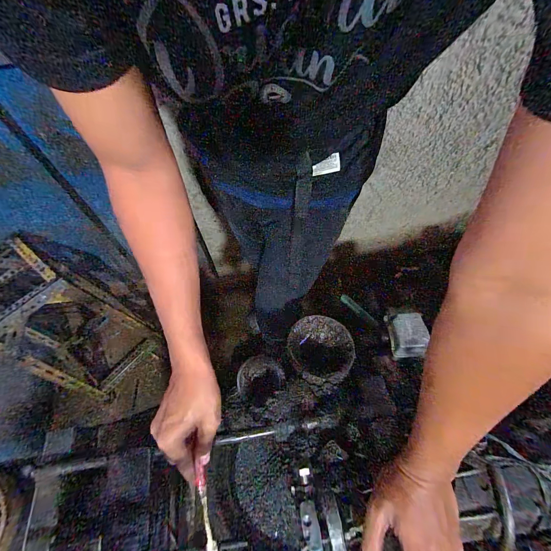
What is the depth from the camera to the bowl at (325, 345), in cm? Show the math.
Opposite edges: (321, 315), (321, 385)
Real size across the view ≈ 12.7 cm
Size in pixels = 385 − 315 = 70 px
Focal length ≈ 280 px
Distance from the camera = focal length × real size / size in pixels = 280 × 12.7 / 70 = 50.8 cm
